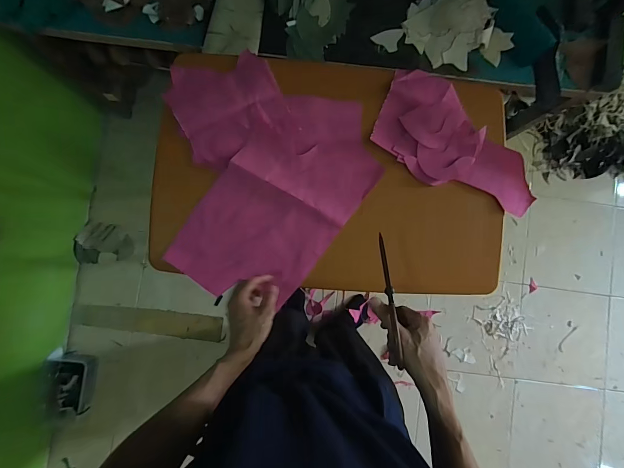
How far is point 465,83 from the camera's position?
0.814 meters

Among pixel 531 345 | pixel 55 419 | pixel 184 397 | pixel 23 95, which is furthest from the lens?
pixel 531 345

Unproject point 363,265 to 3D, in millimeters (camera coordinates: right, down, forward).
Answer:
(107, 66, 702)

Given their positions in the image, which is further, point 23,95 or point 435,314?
point 435,314

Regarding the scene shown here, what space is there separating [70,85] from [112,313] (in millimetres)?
869

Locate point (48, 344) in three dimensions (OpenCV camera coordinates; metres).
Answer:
(-0.996, 0.418, 1.266)

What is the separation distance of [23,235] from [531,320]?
1993 mm

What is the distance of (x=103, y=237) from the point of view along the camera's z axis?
1.368 metres

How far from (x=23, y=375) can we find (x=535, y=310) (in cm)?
204.2

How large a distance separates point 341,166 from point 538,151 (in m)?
1.325

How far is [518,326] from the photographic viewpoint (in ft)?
4.865

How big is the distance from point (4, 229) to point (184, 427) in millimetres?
1002

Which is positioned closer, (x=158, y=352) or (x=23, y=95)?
(x=23, y=95)

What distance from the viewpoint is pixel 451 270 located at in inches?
27.87

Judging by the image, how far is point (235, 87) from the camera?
70.6 centimetres

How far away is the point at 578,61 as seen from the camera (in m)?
0.918

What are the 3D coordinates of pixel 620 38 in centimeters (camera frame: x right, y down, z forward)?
(81.6, -51.6, 88.6)

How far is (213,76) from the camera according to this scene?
708 millimetres

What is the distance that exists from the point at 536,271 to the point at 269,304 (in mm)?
1411

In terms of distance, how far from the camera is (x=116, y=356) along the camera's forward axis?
1407 millimetres

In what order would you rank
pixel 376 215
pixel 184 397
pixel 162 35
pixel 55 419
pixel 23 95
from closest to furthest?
pixel 184 397 → pixel 376 215 → pixel 162 35 → pixel 23 95 → pixel 55 419

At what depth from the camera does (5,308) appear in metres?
1.072
